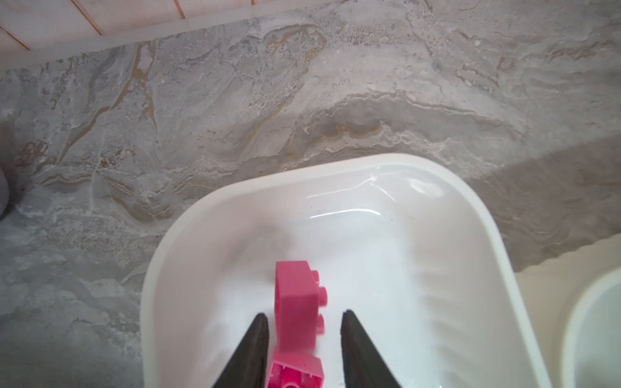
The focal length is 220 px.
<question>Is the white tub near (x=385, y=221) left or right of the robot hand?</question>
<answer>right</answer>
<question>What distance along the pointing axis separates the jaws from the white tub, in centimeters? Roughly is fine. Number only.</question>
<answer>7</answer>
